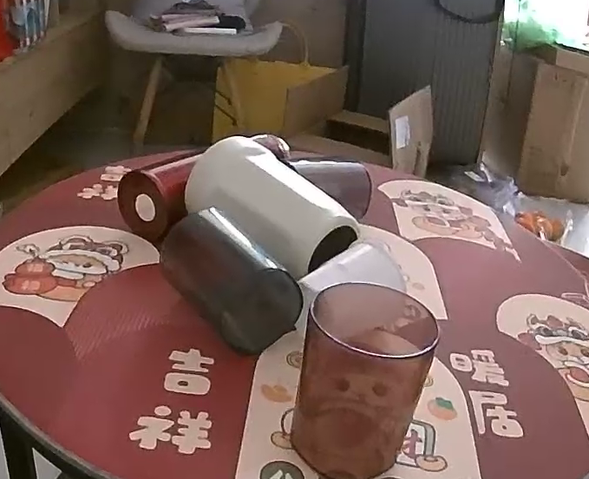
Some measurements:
How far from the camera would you say the spot at x=9, y=282 is? Answer in m. Round it.
=> I'd say 0.47 m.
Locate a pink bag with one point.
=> I don't see the pink bag anywhere in the frame.
Find the large white cup and give the pixel.
=> x=269, y=208
Estimate depth: the dark smoky cup near x=230, y=282. Answer in m. Round it.
=> I'd say 0.40 m.
